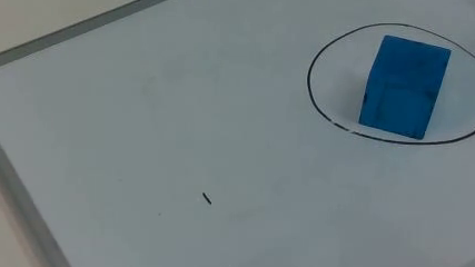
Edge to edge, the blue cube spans 0.05 m.
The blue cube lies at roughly 0.48 m from the camera.
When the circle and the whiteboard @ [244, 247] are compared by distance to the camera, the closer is the whiteboard.
